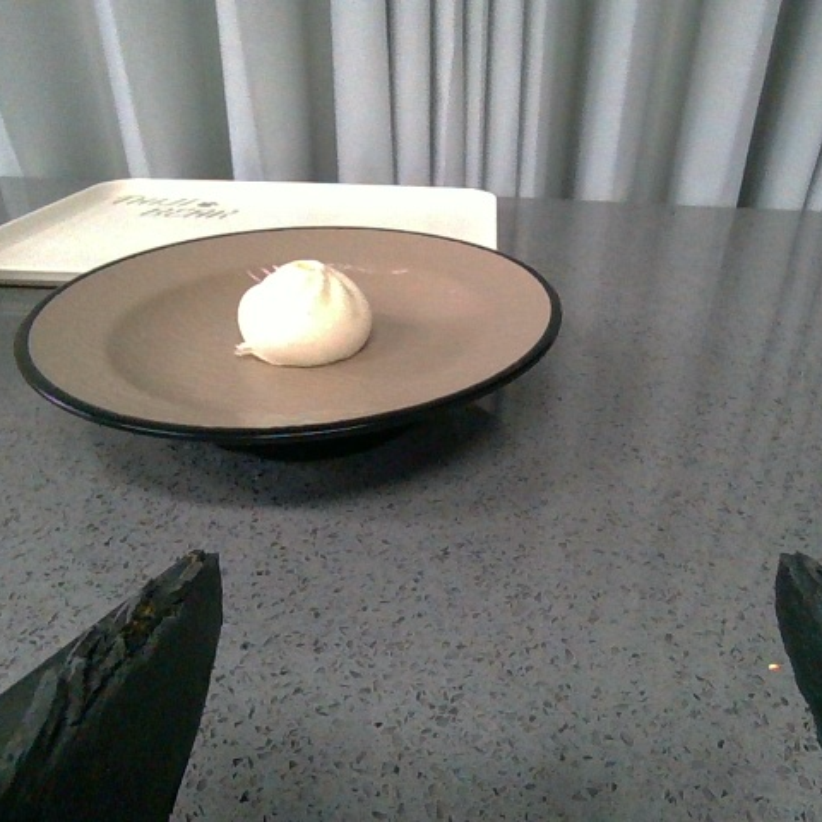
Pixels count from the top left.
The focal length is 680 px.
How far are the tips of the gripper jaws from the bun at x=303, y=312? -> Looks like 20.4 cm.
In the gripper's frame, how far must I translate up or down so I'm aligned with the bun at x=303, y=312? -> The gripper should go 3.4 cm down.
